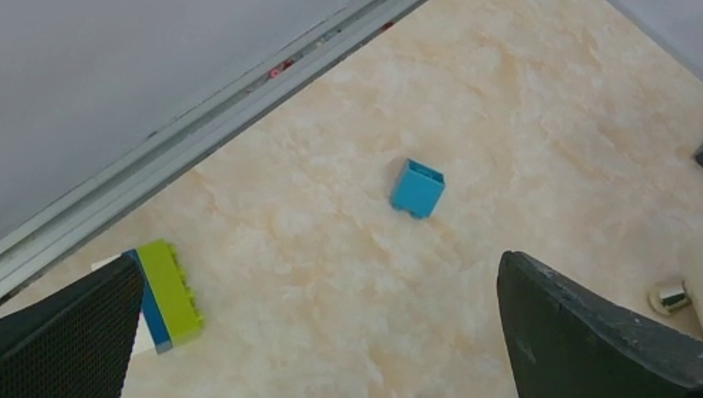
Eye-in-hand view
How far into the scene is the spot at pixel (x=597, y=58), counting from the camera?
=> Around 59.0 centimeters.
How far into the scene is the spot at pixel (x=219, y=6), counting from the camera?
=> Around 43.4 centimeters.
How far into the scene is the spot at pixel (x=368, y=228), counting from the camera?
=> Around 46.4 centimeters.
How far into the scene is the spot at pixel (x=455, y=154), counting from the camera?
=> Around 50.9 centimeters.
